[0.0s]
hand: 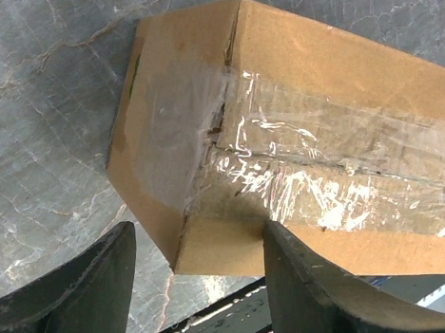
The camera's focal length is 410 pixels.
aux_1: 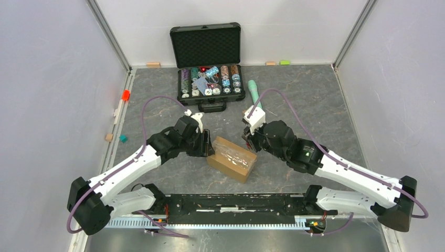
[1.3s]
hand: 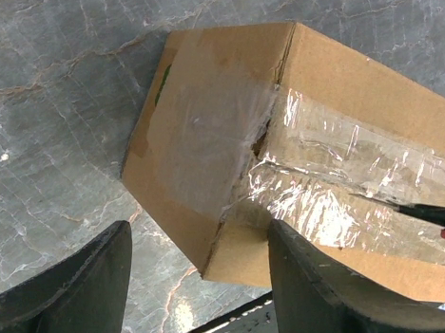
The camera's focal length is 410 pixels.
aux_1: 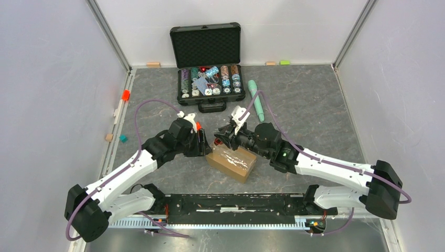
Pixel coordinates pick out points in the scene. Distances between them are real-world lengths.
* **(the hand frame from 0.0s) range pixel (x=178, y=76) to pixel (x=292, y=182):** 6.0 cm
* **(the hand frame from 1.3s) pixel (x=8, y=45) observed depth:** 20.0 cm
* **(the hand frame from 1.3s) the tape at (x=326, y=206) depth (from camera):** 16.0 cm
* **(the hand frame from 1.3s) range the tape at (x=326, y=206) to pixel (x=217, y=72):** 6.9 cm
